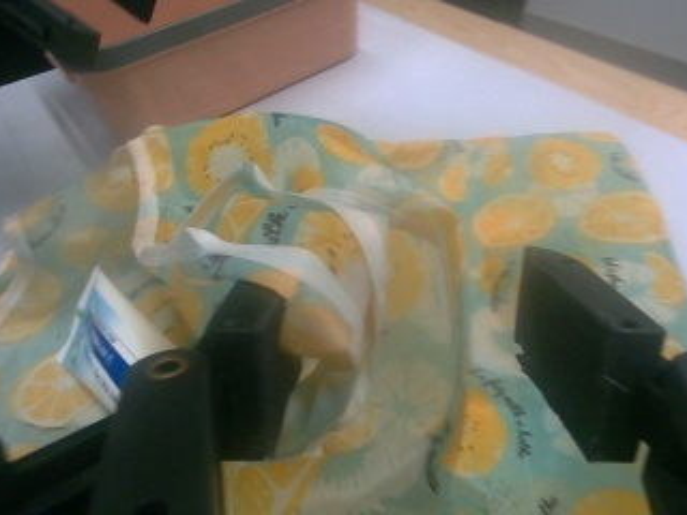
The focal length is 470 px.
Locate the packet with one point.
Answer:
(101, 340)

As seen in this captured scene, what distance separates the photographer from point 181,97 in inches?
14.54

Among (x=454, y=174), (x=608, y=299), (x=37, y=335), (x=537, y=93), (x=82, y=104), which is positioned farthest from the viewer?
(x=82, y=104)

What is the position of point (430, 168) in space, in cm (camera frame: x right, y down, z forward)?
(6.1, -6.2, 32.3)

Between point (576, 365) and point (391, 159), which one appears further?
point (391, 159)

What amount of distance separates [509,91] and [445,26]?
0.17 meters

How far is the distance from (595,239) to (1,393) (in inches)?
12.92

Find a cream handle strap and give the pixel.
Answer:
(303, 262)

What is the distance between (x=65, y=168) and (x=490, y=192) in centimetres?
33.2

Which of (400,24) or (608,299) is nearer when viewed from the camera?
(608,299)

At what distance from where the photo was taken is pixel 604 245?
0.24m

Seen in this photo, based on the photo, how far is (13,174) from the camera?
38.7 centimetres

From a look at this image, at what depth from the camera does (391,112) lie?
1.280ft

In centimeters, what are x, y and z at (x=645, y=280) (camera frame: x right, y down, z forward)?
(14.4, 1.1, 21.4)

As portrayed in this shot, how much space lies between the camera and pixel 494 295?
0.832 ft

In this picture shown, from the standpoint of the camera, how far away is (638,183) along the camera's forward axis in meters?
0.27

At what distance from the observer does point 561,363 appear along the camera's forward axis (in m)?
0.08

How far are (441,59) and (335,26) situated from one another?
10.4cm

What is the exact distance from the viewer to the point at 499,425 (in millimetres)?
209
